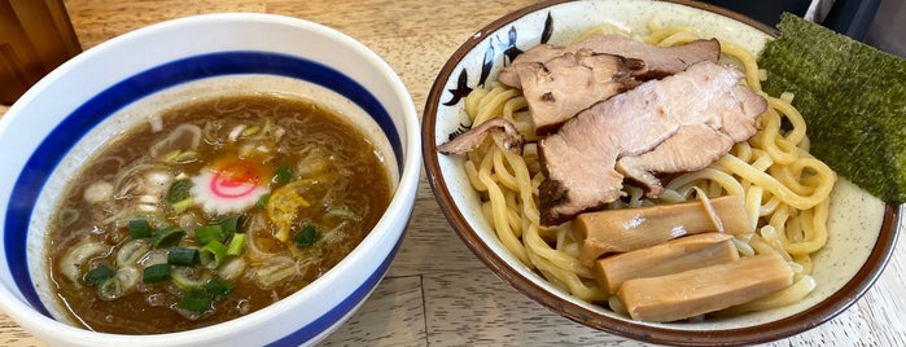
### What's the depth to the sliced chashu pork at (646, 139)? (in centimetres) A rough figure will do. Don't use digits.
forty centimetres

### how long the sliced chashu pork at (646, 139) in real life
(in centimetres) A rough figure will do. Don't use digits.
ten centimetres

